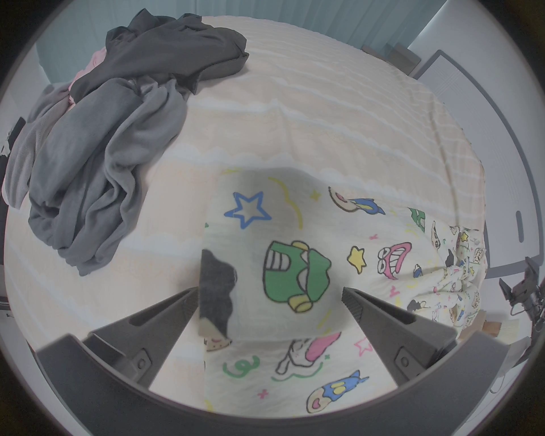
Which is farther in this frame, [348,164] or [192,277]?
[348,164]

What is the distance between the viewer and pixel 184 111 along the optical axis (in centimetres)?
11.4

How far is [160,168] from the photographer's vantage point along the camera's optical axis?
0.343ft

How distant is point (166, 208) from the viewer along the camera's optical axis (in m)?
0.099

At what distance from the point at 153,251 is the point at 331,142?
0.198 m

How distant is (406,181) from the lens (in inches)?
6.52

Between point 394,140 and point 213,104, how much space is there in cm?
28.2

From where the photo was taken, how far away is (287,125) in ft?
0.465

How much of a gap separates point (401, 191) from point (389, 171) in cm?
3.1

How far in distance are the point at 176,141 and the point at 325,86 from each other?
0.818 ft

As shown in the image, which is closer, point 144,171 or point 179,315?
point 179,315

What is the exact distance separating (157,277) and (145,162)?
0.309 ft

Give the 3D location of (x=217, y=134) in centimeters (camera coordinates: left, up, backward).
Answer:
(5.1, 7.8, -12.2)

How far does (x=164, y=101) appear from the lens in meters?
0.086

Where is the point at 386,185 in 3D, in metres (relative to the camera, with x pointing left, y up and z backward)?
(-0.140, 0.039, -0.151)

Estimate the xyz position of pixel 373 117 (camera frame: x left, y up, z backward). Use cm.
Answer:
(-18.0, 17.7, -19.5)

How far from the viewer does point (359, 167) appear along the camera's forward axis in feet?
0.483

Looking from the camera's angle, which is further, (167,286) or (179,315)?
(167,286)

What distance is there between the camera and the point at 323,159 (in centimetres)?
13.8

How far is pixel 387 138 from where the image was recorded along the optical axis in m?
0.184

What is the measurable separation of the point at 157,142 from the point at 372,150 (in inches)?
9.49

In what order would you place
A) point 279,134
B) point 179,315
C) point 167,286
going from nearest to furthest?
point 179,315 < point 167,286 < point 279,134

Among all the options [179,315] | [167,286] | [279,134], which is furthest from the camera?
[279,134]
